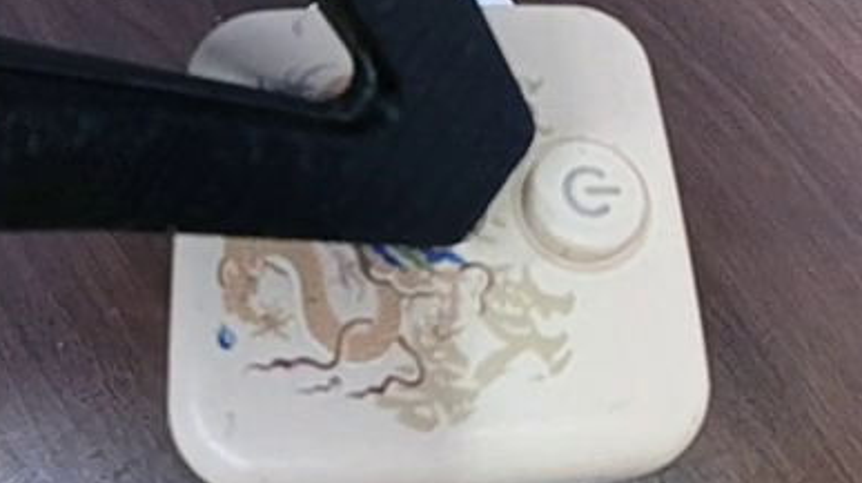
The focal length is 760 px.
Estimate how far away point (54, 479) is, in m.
0.16
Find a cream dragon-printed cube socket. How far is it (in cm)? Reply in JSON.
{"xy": [529, 355], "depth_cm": 7.0}
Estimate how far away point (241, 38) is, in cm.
8.4
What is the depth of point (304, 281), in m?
0.07
